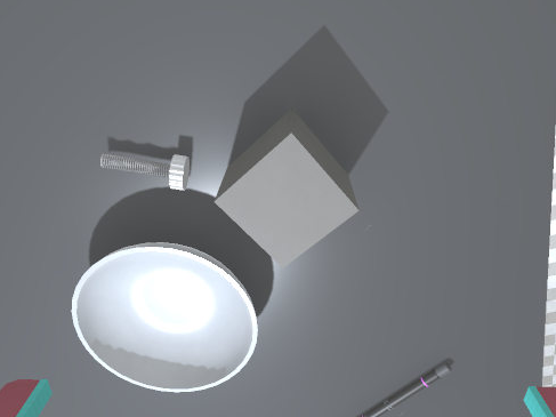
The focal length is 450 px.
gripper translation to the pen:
Right: 83 millimetres; down: 194 millimetres; forward: 180 millimetres.
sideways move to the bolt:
Left: 72 millimetres.
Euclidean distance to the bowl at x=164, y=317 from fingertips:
234 millimetres.
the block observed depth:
216 millimetres.
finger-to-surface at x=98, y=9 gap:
218 millimetres.
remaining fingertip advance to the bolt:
172 millimetres.
